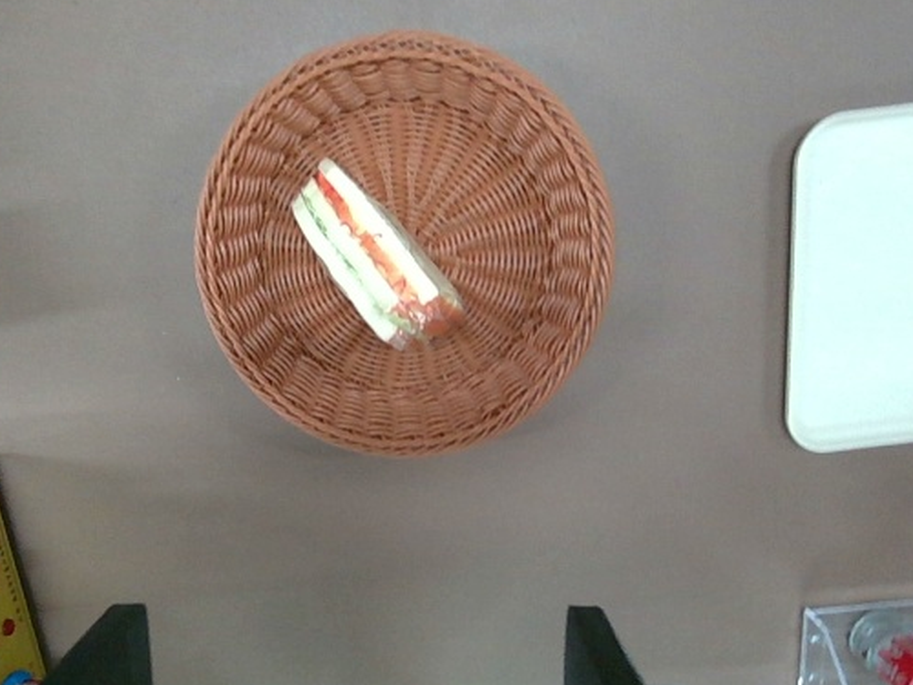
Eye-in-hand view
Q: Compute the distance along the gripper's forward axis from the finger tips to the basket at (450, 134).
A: 382 mm or so.
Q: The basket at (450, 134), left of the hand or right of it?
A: Going by the photo, right.
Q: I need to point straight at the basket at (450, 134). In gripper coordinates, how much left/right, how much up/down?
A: Move the gripper 39 mm to the right and 176 mm up.
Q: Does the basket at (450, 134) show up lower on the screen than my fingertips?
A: No.
